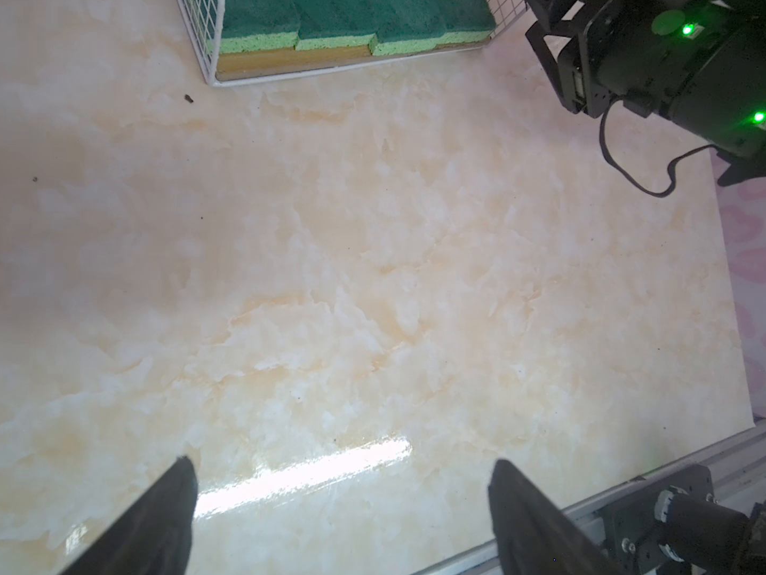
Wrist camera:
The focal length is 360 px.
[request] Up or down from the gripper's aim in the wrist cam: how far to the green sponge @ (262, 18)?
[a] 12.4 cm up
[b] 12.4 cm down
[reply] [a]
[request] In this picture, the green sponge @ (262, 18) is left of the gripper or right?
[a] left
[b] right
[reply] [a]
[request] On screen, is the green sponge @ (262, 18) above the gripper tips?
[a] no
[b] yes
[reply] [b]
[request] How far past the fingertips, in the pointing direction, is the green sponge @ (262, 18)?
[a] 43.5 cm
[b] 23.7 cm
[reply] [b]
